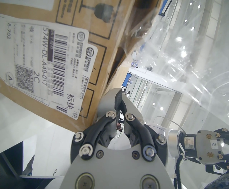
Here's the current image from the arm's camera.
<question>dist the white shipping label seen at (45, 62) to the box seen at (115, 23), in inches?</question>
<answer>3.3 inches</answer>
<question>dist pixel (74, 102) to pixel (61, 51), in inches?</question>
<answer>2.1 inches</answer>
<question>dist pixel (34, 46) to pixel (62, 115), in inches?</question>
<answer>3.3 inches</answer>
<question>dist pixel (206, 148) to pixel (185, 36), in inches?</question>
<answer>224.5 inches</answer>
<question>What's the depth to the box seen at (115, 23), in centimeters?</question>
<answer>6.8 centimeters</answer>
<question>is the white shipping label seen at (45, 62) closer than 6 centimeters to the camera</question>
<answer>nope</answer>
